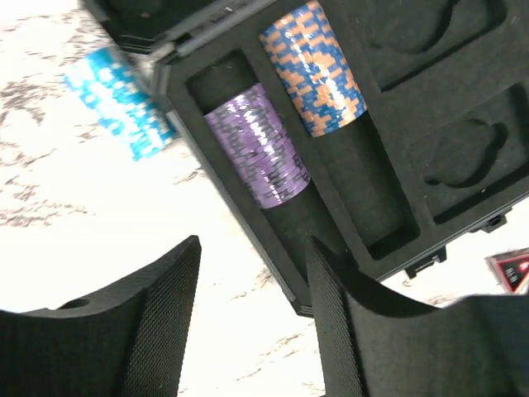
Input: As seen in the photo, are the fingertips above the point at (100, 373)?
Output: yes
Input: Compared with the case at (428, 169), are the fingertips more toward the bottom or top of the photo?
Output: bottom
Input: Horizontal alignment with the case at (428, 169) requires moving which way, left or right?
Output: right
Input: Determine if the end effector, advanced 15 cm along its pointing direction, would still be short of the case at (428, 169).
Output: no
